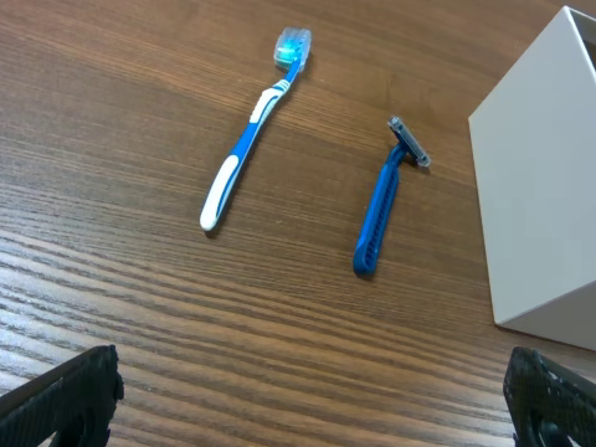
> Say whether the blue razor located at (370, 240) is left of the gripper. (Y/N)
N.
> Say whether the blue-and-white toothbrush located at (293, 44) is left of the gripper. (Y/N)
Y.
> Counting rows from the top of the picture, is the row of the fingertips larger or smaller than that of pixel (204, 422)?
Smaller.
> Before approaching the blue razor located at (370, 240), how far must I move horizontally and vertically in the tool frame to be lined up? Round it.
Right 3 centimeters, then down 4 centimeters.
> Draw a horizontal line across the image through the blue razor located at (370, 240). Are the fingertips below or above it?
Below.
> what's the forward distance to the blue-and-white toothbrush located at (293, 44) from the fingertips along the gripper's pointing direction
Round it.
26 centimeters.
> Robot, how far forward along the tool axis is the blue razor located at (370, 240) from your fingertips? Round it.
13 centimeters.
